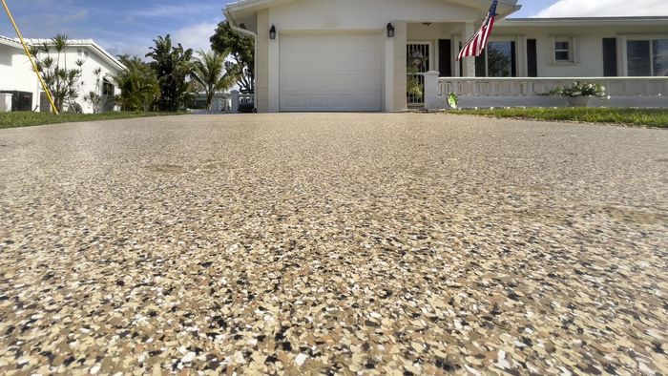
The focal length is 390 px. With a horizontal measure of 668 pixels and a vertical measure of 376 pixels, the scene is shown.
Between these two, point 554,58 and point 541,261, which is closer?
point 541,261

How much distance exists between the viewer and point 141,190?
1.57m

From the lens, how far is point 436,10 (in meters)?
10.5

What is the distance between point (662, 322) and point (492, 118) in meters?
6.30

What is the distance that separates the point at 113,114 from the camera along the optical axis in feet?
34.4

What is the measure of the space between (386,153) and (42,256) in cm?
209

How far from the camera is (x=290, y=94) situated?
34.6 feet

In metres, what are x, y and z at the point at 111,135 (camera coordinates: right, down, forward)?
(-2.35, -0.55, 4.10)

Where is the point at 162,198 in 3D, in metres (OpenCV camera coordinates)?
(-0.63, 0.04, 1.43)

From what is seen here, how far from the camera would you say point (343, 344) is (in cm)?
58

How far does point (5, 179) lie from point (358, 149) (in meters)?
2.03

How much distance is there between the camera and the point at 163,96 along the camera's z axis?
66.3ft

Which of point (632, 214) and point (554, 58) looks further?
point (554, 58)

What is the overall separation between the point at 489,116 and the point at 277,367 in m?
7.05

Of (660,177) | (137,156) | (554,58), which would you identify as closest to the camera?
(660,177)

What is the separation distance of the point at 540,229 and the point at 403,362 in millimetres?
734

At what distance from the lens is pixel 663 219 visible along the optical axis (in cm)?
117

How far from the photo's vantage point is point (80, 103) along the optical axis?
736 inches

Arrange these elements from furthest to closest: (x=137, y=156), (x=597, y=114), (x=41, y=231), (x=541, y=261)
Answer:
(x=597, y=114), (x=137, y=156), (x=41, y=231), (x=541, y=261)

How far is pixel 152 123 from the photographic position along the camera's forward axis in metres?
6.20

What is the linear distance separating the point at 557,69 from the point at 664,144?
37.6 feet

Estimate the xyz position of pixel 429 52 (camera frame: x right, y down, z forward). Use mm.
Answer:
(3087, -4347, 12516)

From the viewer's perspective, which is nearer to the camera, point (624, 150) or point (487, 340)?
point (487, 340)
